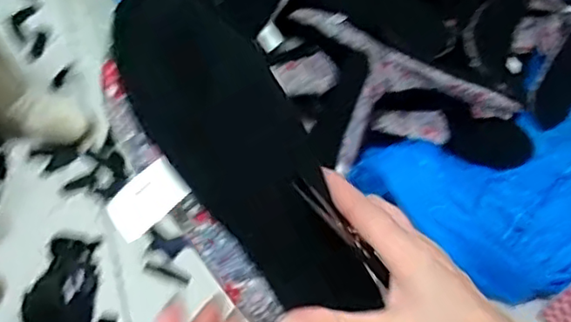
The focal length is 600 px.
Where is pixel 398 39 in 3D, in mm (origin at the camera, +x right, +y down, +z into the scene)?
(199, -212, 1048)

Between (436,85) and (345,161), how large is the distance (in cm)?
18.8

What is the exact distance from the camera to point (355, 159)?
36.93 inches

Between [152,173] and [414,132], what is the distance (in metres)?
0.77

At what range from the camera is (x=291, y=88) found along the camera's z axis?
98.6cm

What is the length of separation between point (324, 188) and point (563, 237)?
73.9cm

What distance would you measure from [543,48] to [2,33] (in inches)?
40.46

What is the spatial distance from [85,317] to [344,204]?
0.70 meters

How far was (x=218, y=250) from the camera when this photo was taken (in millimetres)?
290

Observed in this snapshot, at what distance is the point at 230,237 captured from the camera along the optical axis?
11.34 inches

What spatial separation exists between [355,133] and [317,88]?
0.10 metres

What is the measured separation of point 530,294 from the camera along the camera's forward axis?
84.0 centimetres

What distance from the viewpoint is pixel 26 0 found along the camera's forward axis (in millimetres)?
1286

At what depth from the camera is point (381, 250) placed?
1.006ft

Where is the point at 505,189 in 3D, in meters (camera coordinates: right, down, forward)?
(0.372, 0.048, 0.982)

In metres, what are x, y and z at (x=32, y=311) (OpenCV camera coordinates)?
(-0.363, 0.220, 0.898)

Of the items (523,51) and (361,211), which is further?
(523,51)

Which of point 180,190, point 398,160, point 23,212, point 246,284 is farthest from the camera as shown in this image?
point 23,212

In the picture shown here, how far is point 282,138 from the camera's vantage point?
1.030 feet

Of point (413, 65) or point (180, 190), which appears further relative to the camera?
point (413, 65)

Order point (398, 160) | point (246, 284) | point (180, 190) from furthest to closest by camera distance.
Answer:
point (398, 160) > point (246, 284) > point (180, 190)

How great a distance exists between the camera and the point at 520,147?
3.263 ft

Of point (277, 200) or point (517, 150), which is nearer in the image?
point (277, 200)
